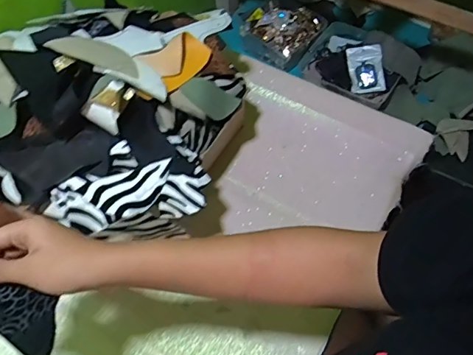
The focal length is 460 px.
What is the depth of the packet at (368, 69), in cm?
94.7
